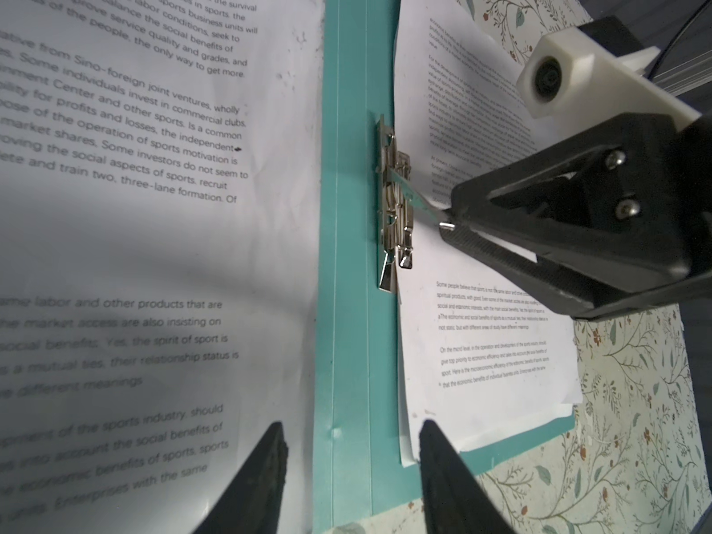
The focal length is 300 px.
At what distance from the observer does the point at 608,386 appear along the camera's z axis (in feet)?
1.10

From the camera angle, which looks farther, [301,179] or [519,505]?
[519,505]

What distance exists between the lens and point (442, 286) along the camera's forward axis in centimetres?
19.6

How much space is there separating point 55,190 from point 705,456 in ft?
2.97

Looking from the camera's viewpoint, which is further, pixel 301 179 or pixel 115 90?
pixel 301 179

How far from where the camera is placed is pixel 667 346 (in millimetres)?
473

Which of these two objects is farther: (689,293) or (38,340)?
(689,293)

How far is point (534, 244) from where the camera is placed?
121mm

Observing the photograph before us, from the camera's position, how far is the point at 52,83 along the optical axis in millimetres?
103

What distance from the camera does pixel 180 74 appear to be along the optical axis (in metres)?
0.13

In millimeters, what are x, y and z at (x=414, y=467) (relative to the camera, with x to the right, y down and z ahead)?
(33, 105, 169)

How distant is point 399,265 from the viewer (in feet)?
0.58

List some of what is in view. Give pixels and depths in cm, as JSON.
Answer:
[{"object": "files", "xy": [85, 232], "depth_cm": 10.3}]

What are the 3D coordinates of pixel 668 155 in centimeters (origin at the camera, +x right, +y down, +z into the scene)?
(12.0, -4.0, 11.7)

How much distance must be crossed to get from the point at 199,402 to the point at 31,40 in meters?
0.13

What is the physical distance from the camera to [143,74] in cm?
11.9

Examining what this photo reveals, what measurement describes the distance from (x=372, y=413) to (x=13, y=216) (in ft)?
0.52

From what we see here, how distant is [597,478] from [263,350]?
0.35 meters
